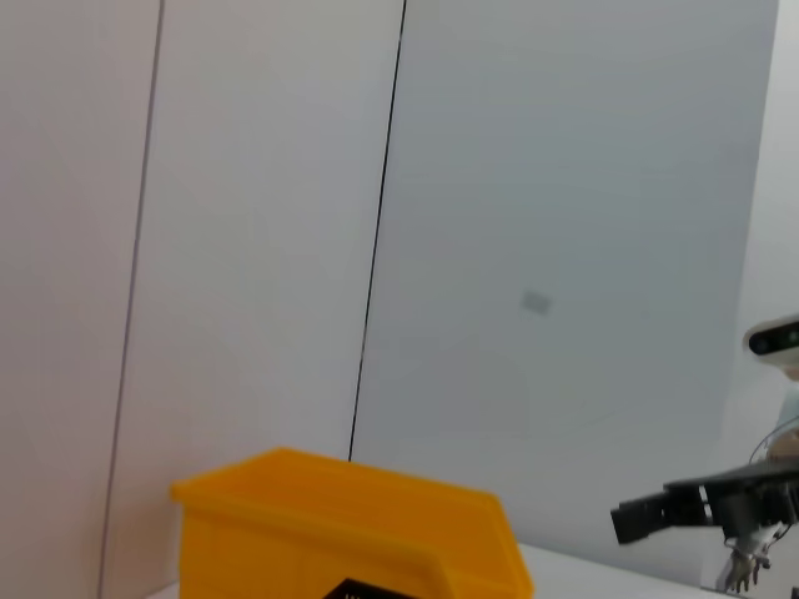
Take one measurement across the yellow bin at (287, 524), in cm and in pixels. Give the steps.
True size ≈ 22.2 cm
Edges: (184, 524), (507, 524)
Size in pixels = 507 - 184 = 323 px
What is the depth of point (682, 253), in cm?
79.5
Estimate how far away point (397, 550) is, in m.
0.431
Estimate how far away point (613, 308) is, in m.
0.817
